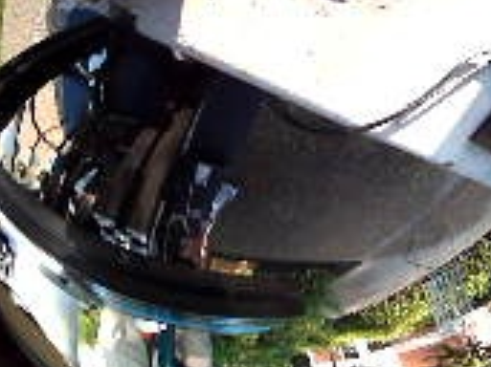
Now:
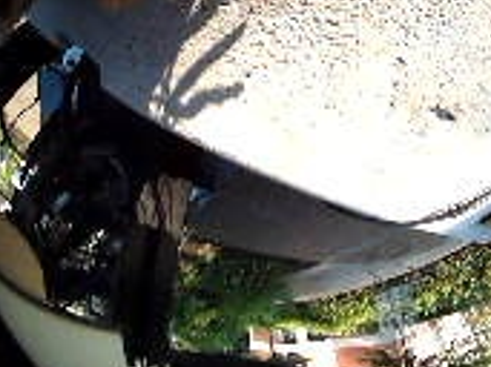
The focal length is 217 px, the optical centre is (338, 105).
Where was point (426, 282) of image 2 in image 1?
[473, 264]
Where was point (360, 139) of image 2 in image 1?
[282, 22]
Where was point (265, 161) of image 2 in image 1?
[231, 53]
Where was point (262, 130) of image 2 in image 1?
[224, 26]
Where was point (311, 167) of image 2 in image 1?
[260, 53]
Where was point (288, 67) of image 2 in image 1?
out of view
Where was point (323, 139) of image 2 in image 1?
[259, 26]
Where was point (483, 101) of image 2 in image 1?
out of view
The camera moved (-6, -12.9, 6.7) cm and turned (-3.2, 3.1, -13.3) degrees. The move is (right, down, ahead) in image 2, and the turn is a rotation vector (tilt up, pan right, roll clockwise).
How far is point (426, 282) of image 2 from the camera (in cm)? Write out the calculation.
Match in image 1: (473, 264)
Lens distortion: too large to triangulate
Depth ~ 314.8 cm
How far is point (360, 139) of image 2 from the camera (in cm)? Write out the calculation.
Match in image 1: (282, 22)
Lens distortion: small
Corrected for the turn = (282, 22) rotated by (3.2, -3.1, 13.3) degrees = (291, -6)
Disparity in y = -6 - 139 = -145 px
Pixels from centre = -6 - 105 = -111 px
Depth = (focal length * move down - pixels from centre * move ahead) / disparity = (217 * (-12.9) - (-111) * 6.7) / (-145) = (-2799.3 - (-743.7)) / (-145) = -2055.6 / (-145) = 14.2 cm
